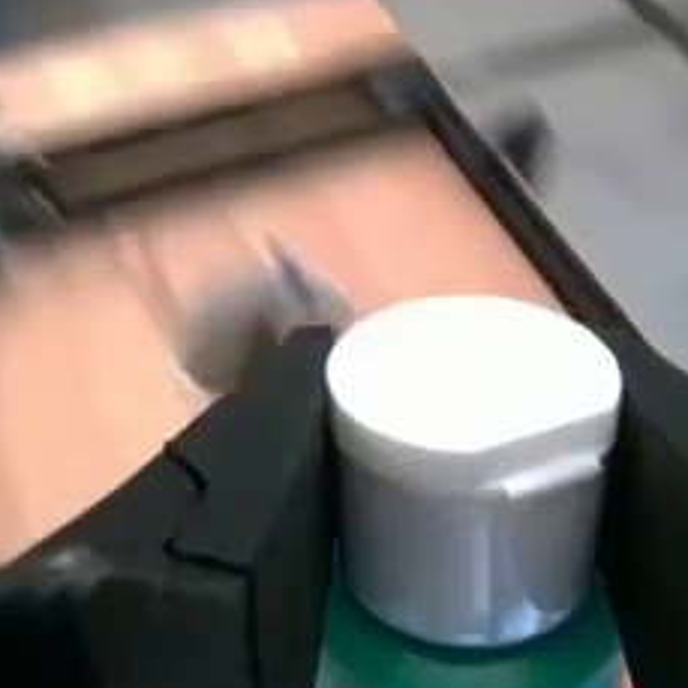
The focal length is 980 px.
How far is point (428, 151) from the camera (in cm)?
71.0
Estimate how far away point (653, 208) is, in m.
1.89
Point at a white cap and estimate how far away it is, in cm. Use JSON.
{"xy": [476, 380], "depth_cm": 8.8}
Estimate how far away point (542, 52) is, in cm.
222.2
